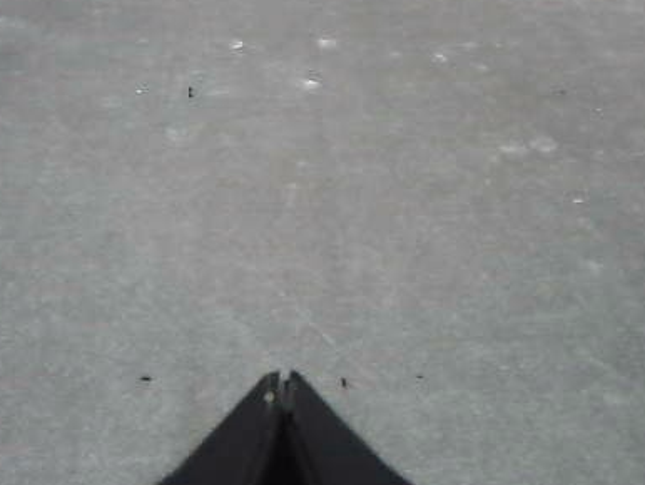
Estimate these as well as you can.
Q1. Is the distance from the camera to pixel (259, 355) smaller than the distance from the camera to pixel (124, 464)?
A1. nope

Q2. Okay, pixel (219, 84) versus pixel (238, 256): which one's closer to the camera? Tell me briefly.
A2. Of pixel (219, 84) and pixel (238, 256), the camera is closer to pixel (238, 256).

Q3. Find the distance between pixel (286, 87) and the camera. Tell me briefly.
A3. Pixel (286, 87) sits 48 centimeters from the camera.

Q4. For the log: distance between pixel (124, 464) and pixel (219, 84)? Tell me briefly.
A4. Pixel (219, 84) lies at a distance from pixel (124, 464) of about 30 centimeters.

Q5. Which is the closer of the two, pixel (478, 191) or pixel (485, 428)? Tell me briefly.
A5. Between pixel (478, 191) and pixel (485, 428), the one more in the foreground is pixel (485, 428).

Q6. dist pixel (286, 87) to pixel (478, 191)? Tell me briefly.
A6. The 3D distance between pixel (286, 87) and pixel (478, 191) comes to 16 centimeters.

